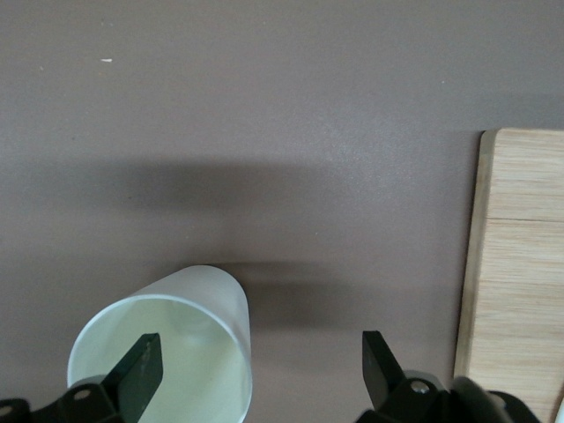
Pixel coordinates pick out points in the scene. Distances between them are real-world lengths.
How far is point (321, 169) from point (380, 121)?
46 mm

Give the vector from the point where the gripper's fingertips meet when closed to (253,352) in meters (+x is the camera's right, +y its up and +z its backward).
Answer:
(-0.009, -0.031, -0.057)

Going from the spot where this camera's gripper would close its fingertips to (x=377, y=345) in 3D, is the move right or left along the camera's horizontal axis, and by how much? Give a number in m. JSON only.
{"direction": "right", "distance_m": 0.047}

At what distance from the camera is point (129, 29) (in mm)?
199

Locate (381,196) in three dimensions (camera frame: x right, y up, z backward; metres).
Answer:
(0.060, 0.010, -0.210)

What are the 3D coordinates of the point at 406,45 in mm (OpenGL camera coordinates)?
(72, 99, -200)

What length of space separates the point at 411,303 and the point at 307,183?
0.333ft

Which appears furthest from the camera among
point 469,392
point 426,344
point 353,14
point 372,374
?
point 426,344

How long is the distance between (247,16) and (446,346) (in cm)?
24.0

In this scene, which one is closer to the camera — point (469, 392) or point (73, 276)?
point (469, 392)

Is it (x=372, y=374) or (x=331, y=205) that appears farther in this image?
(x=331, y=205)

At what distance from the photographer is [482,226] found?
0.652 ft

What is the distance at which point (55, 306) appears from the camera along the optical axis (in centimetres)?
21.8

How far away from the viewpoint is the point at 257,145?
206 mm

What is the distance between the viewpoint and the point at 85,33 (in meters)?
0.20

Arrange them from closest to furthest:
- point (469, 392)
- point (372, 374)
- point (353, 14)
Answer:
point (469, 392) → point (372, 374) → point (353, 14)

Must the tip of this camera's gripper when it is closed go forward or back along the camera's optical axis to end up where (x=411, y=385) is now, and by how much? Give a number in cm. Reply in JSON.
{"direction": "back", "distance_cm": 6.0}

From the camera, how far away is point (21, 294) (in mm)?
217

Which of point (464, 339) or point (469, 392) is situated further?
point (464, 339)

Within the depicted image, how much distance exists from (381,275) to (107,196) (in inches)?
7.01

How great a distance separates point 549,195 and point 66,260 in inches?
11.57

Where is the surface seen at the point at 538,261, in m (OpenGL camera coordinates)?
(0.150, -0.029, -0.199)

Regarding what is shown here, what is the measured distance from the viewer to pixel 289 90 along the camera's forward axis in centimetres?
20.3

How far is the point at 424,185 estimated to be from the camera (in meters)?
0.21

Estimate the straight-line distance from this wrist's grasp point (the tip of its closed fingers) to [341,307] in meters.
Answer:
0.07

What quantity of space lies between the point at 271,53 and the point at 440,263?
0.541ft

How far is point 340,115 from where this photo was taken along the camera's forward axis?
0.671ft
